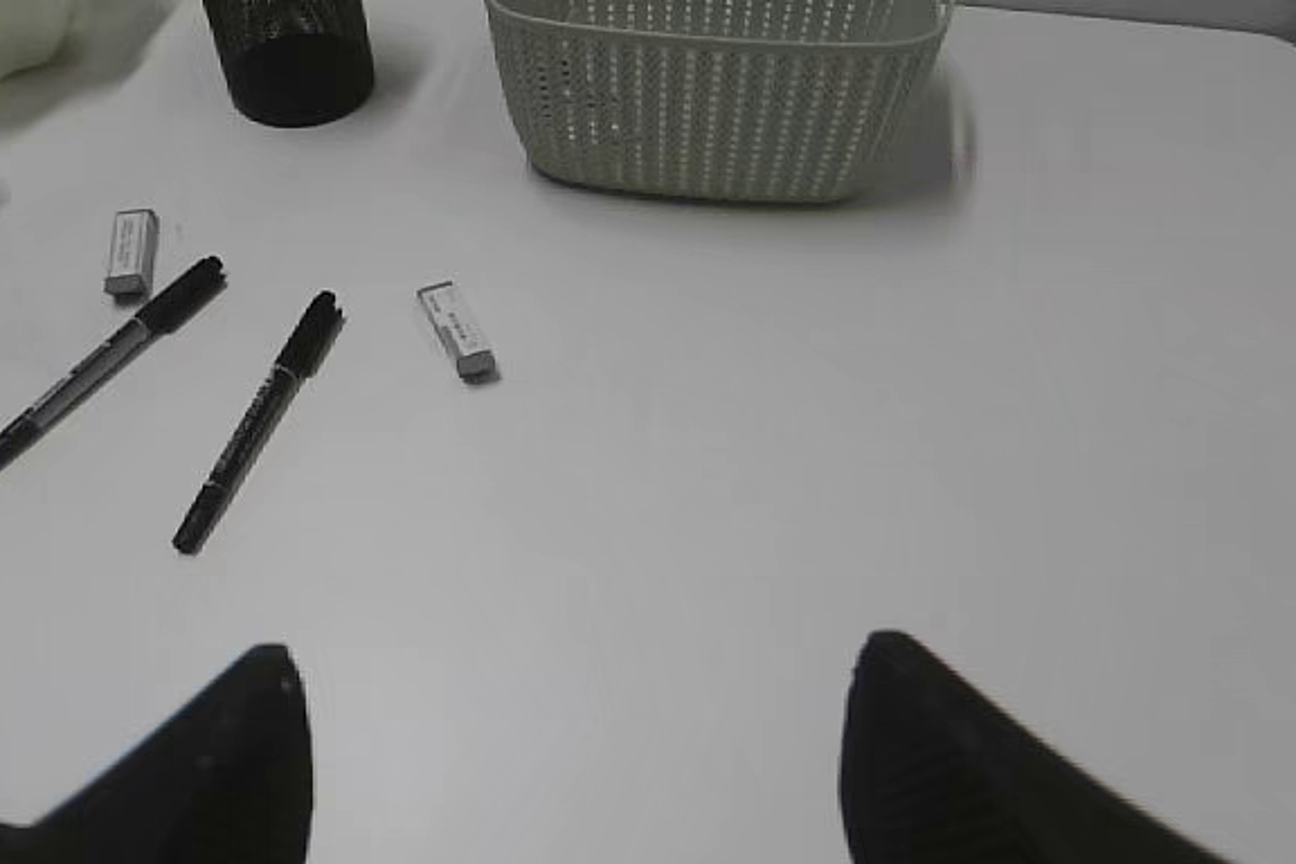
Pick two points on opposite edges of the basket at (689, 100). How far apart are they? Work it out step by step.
Actual size ≈ 18.1 cm
Edges: (507, 101), (912, 101)
Size in pixels = 912 − 507 = 405 px
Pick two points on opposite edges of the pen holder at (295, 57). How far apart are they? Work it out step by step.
Actual size ≈ 7.4 cm
Edges: (223, 64), (372, 64)
Size in pixels = 372 − 223 = 149 px
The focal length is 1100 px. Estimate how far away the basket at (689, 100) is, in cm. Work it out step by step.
Distance = focal length × actual size / size in pixels = 1100 × 18.1 / 405 = 49.2 cm
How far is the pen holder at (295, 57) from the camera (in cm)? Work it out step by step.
Distance = focal length × actual size / size in pixels = 1100 × 7.4 / 149 = 54.6 cm
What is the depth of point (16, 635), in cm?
39.0
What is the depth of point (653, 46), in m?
0.462
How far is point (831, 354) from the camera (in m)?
0.471
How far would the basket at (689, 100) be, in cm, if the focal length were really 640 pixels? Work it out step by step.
Distance = focal length × actual size / size in pixels = 640 × 18.1 / 405 = 28.6 cm
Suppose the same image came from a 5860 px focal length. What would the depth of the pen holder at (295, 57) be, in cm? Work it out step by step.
Distance = focal length × actual size / size in pixels = 5860 × 7.4 / 149 = 291.0 cm
